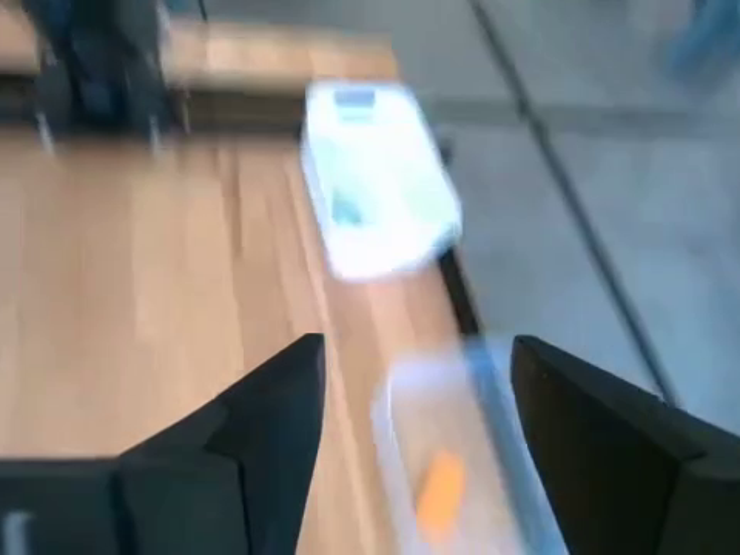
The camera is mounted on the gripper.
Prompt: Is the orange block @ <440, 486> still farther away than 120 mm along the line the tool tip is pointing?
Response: Yes.

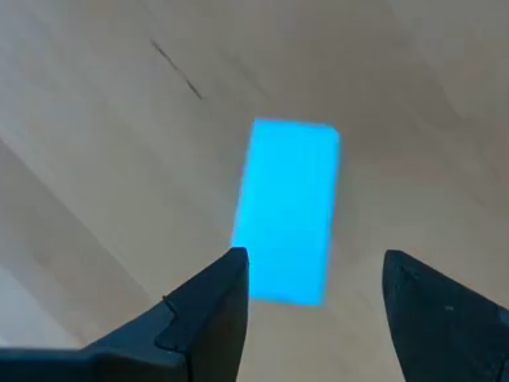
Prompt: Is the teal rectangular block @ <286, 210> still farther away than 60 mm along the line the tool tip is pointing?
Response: No.

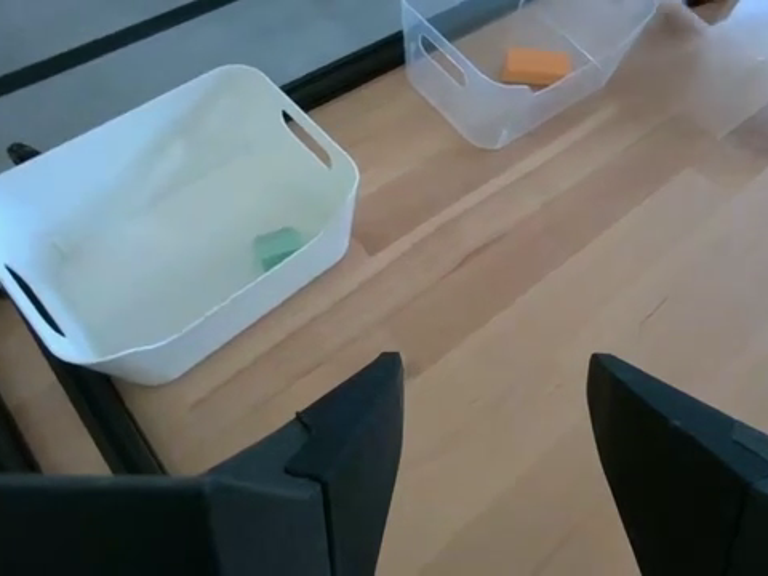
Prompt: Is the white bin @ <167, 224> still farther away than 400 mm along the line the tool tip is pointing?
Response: No.

